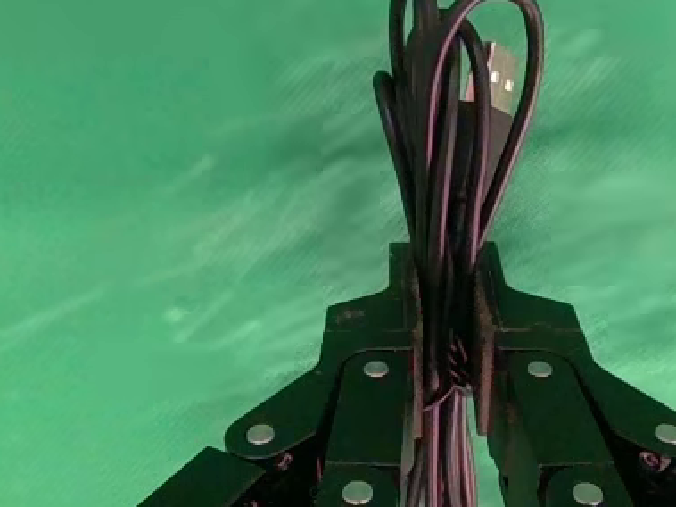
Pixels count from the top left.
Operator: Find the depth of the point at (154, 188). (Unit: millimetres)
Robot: Along the camera's viewing axis, the point at (154, 188) is 195 millimetres out.
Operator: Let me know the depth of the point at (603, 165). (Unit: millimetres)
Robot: The camera's distance to the point at (603, 165) comes out to 189 millimetres.
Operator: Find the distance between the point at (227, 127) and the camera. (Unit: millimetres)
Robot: Along the camera's viewing axis, the point at (227, 127) is 191 millimetres out.
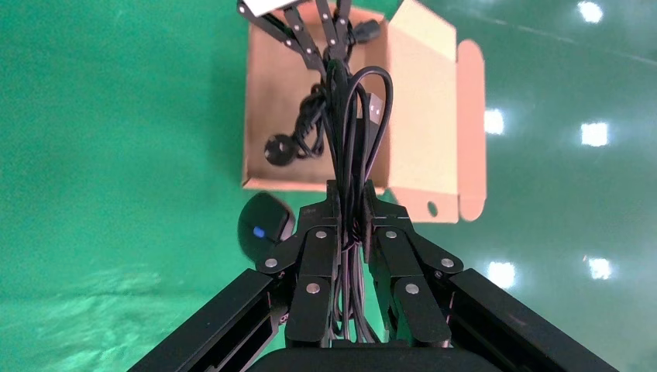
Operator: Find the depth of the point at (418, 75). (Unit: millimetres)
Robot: Along the camera's viewing axis, the point at (418, 75) is 523 millimetres out.
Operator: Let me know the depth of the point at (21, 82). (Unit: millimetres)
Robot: The camera's distance to the point at (21, 82) comes out to 355 millimetres.
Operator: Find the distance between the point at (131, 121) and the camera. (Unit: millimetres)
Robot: Along the camera's viewing axis, the point at (131, 121) is 389 millimetres out.
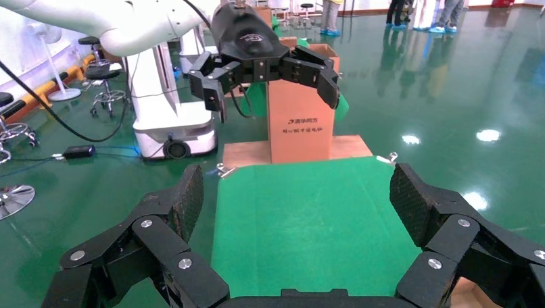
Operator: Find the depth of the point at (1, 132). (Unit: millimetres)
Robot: Along the camera's viewing axis, the point at (1, 132) is 2776 millimetres out.
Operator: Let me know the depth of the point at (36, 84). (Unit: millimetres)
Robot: The camera's distance to the point at (36, 84) comes out to 3484 millimetres.
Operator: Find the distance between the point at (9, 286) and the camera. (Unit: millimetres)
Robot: Along the camera's viewing axis, the point at (9, 286) is 1523 millimetres out.
